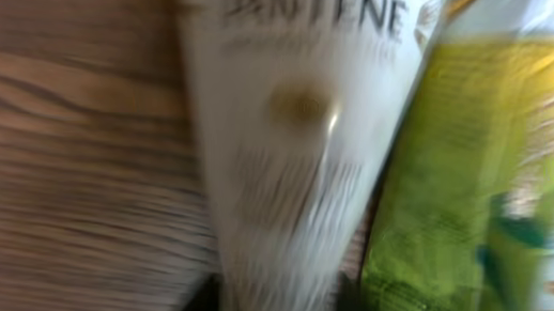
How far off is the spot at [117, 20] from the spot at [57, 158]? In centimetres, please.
about 4.7cm
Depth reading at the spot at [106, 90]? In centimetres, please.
about 10.1cm
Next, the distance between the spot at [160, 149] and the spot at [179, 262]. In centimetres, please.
about 4.1cm
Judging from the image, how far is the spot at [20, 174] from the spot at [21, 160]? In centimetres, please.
about 0.5cm
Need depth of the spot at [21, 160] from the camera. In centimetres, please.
about 10.7cm
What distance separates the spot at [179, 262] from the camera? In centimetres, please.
about 11.9cm
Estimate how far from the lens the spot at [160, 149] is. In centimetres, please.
about 10.6cm
